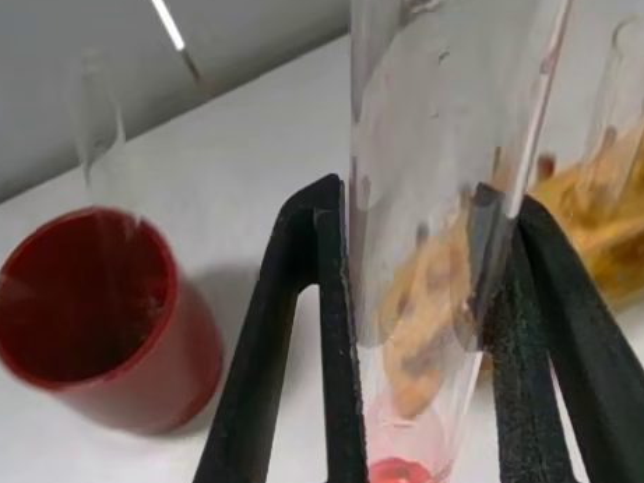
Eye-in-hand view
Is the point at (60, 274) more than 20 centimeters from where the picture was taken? Yes.
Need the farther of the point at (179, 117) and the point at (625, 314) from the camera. point at (179, 117)
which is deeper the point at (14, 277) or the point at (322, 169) point at (322, 169)
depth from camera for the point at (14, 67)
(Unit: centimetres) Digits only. 45.1
